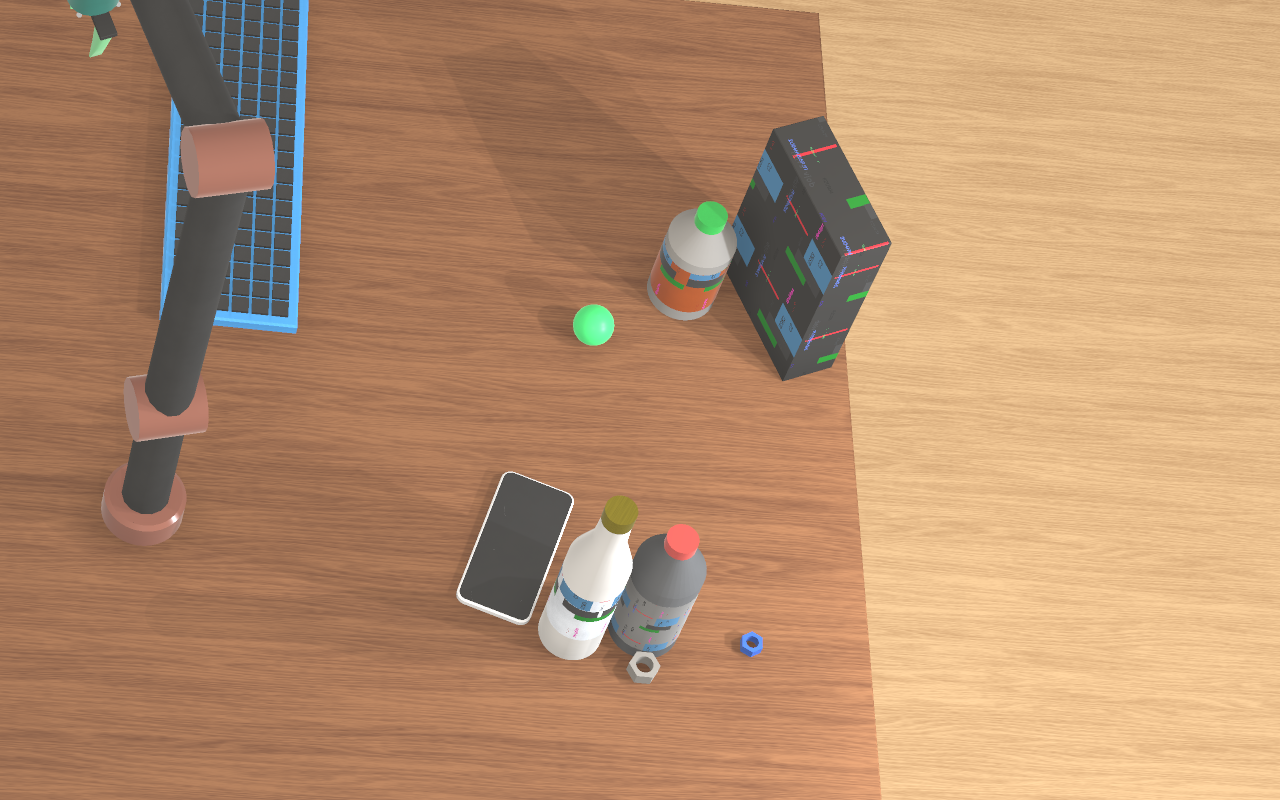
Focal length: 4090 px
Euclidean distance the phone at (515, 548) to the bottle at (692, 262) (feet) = 1
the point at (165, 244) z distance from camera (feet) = 13
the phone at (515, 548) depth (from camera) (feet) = 12
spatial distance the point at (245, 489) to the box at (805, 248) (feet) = 2
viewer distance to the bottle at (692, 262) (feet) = 13
